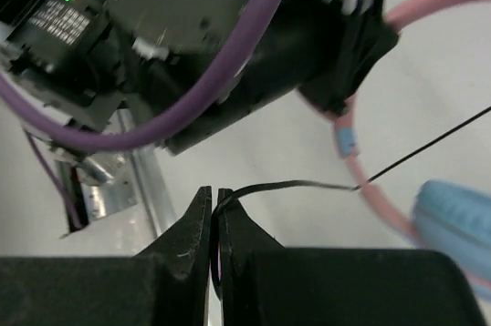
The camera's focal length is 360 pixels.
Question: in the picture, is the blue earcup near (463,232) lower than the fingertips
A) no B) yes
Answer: B) yes

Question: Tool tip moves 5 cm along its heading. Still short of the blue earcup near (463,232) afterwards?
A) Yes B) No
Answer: B) No

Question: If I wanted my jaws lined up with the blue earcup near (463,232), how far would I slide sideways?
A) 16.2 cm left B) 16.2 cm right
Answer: B) 16.2 cm right

